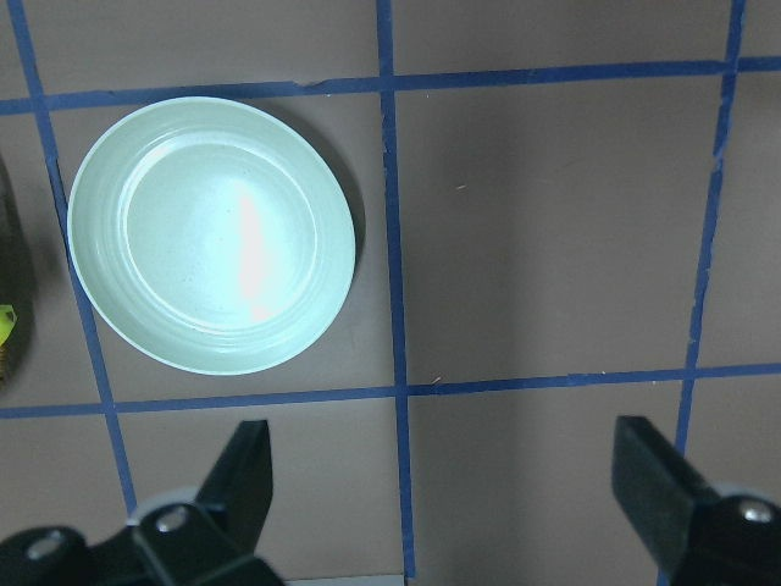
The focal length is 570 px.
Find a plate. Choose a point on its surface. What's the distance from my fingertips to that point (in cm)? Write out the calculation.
Where the fingertips would meet: at (441, 429), depth ≈ 15.9 cm
Plate: at (212, 237), depth ≈ 42.0 cm
Ahead = object depth − fingertip depth = 42.0 − 15.9 = 26.1 cm
Right of the fingertips ≈ -14.9 cm
Down from the fingertips ≈ -7.8 cm
Total distance = √(ahead² + right² + down²) = √(26.1² + (-14.9)² + (-7.8)²) = 31.0 cm
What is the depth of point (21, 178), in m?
0.407
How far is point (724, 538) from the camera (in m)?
0.093
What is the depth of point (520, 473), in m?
0.501
